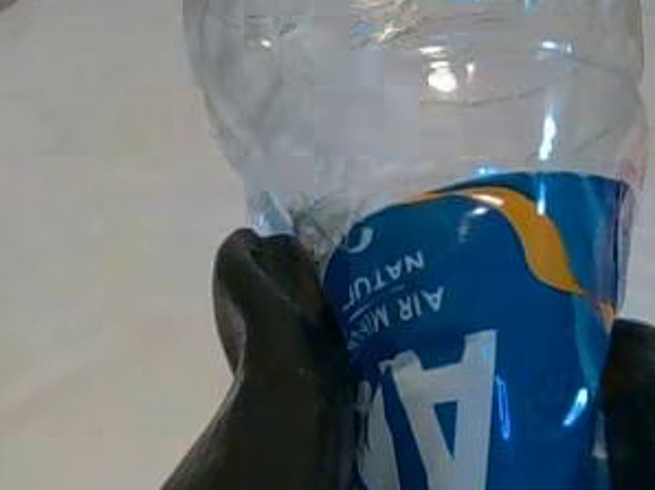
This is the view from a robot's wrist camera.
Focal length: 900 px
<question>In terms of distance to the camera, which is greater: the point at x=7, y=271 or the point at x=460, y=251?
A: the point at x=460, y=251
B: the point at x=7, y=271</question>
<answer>B</answer>
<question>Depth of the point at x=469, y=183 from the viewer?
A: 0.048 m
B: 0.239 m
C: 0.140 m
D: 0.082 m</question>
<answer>D</answer>
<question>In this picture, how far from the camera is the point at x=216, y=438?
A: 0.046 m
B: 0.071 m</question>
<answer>B</answer>
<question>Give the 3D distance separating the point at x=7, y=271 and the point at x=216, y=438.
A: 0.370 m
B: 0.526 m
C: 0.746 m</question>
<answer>A</answer>
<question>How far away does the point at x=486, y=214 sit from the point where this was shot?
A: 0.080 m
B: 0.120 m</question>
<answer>A</answer>
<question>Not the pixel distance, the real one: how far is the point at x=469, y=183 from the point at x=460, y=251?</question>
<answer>0.007 m</answer>
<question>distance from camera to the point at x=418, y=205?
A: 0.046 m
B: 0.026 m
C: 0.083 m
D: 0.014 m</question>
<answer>C</answer>
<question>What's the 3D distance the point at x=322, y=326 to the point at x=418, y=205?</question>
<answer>0.015 m</answer>
